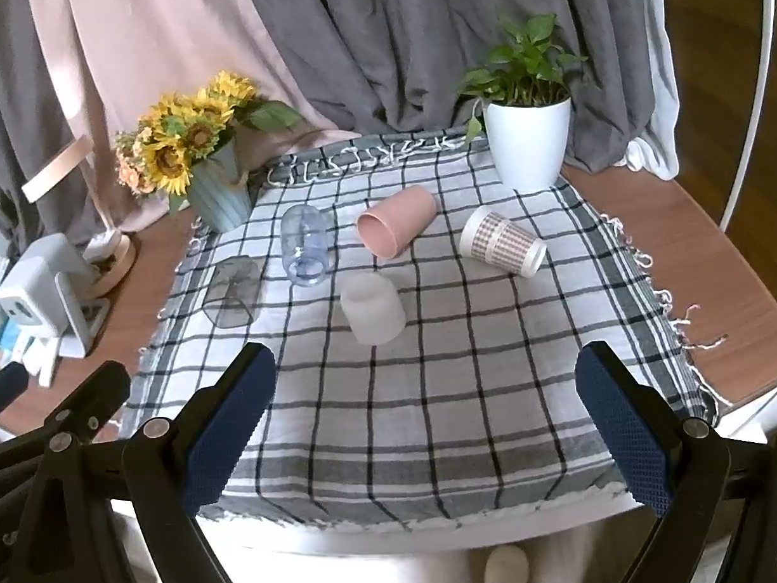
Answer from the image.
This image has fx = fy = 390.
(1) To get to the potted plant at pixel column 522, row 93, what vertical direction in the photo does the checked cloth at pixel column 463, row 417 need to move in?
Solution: Up.
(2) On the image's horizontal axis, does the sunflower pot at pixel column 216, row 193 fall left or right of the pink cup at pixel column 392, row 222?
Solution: Left.
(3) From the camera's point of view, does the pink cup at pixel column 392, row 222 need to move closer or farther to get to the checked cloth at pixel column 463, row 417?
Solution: Closer.
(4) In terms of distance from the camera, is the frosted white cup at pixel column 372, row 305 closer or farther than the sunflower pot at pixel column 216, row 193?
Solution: Closer.
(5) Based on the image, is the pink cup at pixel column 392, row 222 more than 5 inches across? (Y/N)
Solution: N.
